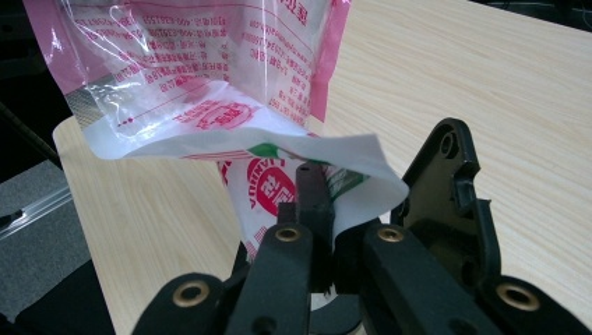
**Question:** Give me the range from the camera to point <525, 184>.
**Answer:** Roughly 0.263 meters from the viewpoint.

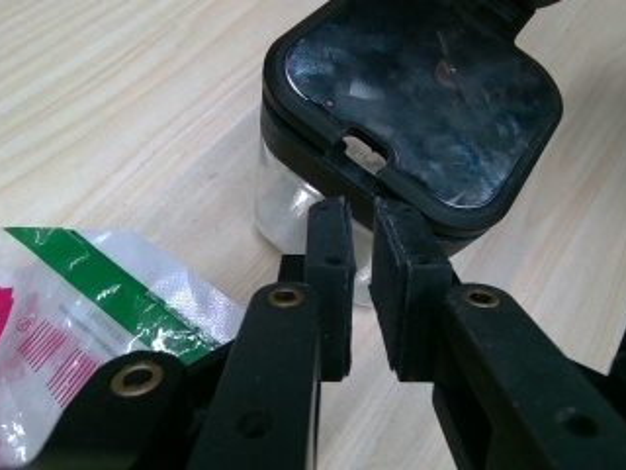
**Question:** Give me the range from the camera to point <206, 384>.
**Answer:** Roughly 0.069 meters from the viewpoint.

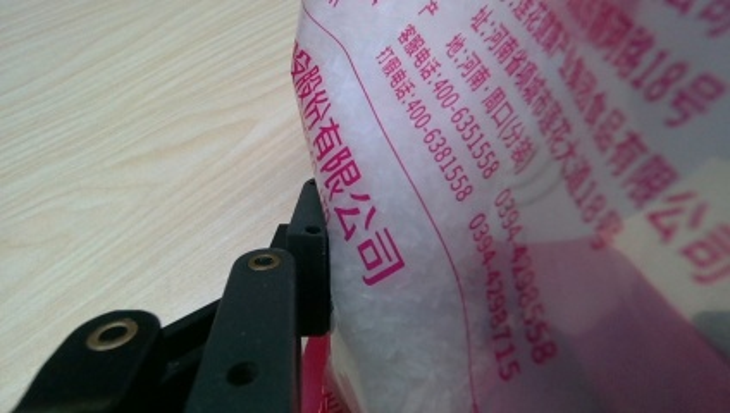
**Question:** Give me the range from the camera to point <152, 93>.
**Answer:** Roughly 0.205 meters from the viewpoint.

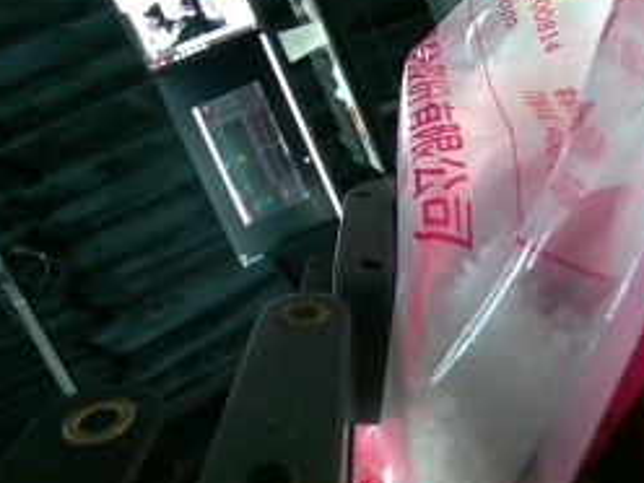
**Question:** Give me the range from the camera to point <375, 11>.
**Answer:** Roughly 1.888 meters from the viewpoint.

